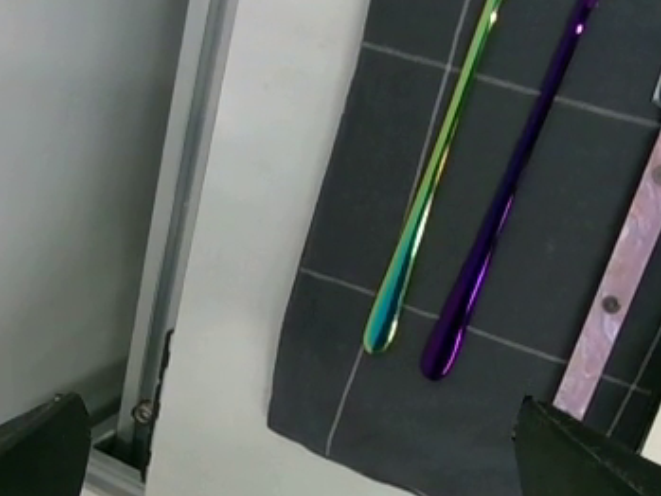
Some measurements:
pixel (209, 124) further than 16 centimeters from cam yep
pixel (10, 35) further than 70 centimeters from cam nope
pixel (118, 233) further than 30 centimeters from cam yep
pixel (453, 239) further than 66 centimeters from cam nope
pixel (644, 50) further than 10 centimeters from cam yep
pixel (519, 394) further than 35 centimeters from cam nope
